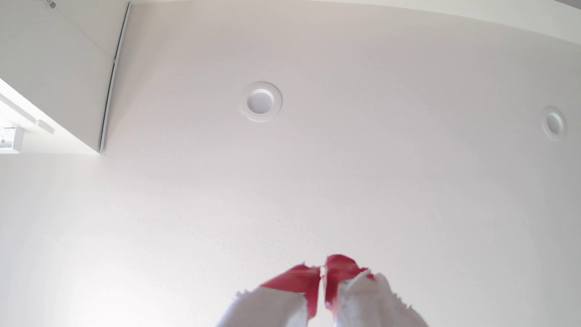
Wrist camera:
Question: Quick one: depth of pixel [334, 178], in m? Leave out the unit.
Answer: 1.67

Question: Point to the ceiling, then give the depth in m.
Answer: [372, 184], 1.66 m

